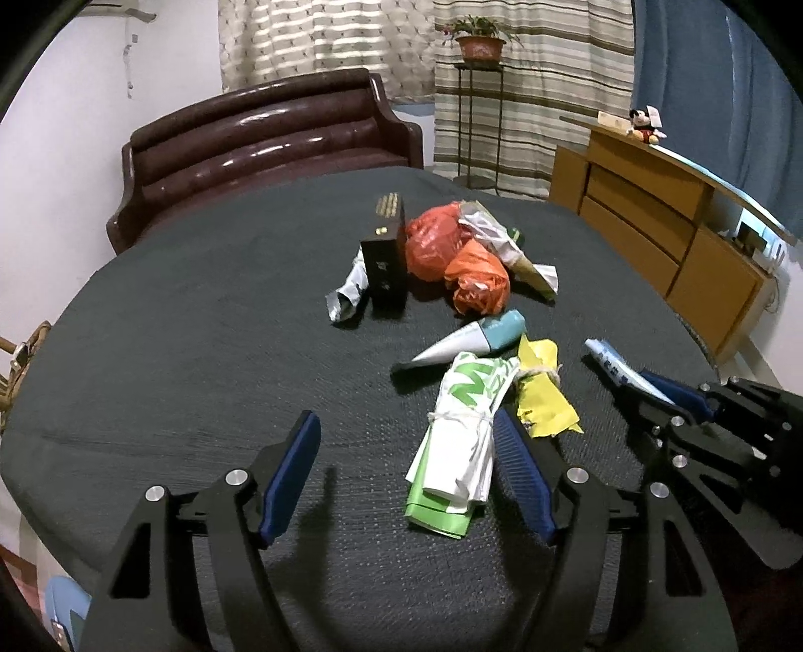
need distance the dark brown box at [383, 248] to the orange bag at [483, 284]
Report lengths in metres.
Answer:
0.054 metres
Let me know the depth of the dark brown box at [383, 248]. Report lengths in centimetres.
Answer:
15.4 centimetres
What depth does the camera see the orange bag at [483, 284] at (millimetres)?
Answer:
151 millimetres
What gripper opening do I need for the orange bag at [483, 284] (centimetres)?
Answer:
3.8 centimetres
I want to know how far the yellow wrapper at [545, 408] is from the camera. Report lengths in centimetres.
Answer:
11.2 centimetres
